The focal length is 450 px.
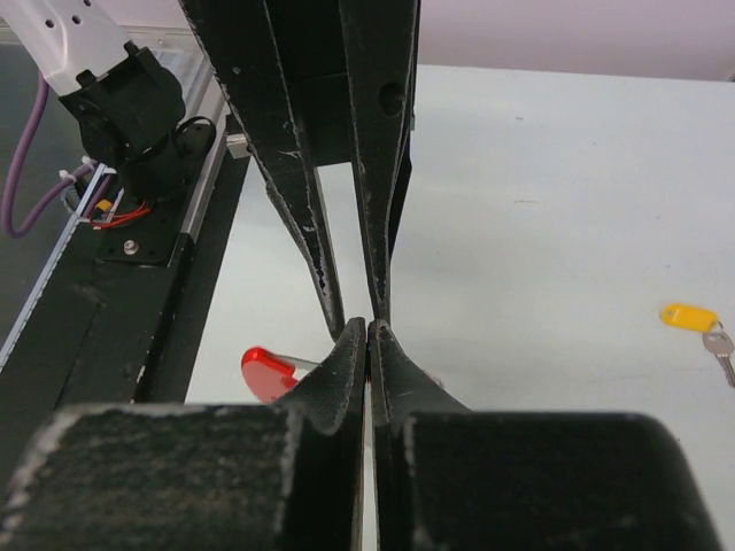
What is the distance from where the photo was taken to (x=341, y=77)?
0.138 metres

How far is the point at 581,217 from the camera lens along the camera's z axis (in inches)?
19.20

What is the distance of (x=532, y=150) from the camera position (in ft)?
1.775

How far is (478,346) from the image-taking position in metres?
0.405

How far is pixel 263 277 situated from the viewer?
0.439m

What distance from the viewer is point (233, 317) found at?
416 millimetres

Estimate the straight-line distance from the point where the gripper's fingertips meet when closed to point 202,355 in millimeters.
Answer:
292

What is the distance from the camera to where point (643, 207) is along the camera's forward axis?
49.8 centimetres

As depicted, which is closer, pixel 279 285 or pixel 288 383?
pixel 288 383

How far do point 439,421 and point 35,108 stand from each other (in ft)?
1.567

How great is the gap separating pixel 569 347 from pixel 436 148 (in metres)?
0.275

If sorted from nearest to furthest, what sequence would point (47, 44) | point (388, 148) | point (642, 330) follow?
point (388, 148) → point (47, 44) → point (642, 330)

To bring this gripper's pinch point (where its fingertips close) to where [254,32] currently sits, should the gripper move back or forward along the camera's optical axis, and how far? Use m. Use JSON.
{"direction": "back", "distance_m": 0.030}

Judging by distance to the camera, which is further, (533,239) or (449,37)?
(449,37)

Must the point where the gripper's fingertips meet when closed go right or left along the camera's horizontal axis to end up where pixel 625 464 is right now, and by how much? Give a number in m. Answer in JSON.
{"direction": "right", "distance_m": 0.019}

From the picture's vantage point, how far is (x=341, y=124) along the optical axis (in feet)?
0.488

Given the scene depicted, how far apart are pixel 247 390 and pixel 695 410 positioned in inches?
14.99

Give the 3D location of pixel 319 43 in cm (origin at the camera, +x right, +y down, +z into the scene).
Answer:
(-1.6, -6.9, 13.1)

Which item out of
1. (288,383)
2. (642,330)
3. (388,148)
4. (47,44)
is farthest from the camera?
(642,330)

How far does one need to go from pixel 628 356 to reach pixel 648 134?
320mm

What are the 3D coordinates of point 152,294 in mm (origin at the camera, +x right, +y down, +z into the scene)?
(-208, 15, 422)

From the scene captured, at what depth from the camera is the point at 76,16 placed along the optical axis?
34.1 cm

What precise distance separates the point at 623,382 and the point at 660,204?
232mm

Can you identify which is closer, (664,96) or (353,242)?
(353,242)

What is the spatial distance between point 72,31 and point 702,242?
0.613 metres

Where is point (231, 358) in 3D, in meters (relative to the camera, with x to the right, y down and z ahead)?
(-0.124, 0.071, 0.394)

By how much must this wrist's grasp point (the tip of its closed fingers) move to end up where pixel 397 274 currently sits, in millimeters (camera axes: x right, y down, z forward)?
(26, -20, 294)
